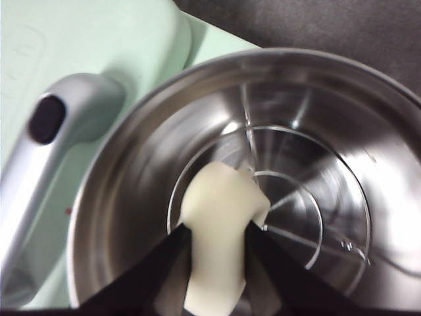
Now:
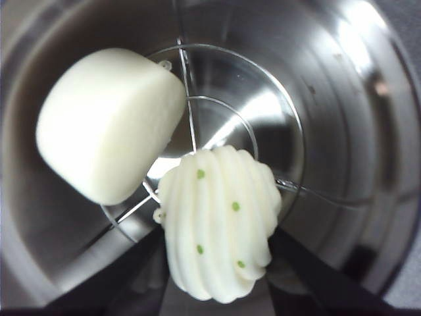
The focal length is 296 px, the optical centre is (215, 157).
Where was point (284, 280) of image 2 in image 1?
on the gripper
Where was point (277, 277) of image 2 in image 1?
on the gripper
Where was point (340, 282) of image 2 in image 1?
on the gripper
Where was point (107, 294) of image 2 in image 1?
on the gripper
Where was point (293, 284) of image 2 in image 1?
on the gripper
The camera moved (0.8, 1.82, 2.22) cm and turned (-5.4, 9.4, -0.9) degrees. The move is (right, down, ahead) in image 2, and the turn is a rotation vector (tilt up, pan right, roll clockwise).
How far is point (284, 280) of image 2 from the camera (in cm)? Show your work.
In image 1: it moves with the camera, so can't triangulate
Estimated depth: about 9.0 cm
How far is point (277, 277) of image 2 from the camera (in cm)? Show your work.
In image 1: it moves with the camera, so can't triangulate
Estimated depth: about 9.8 cm
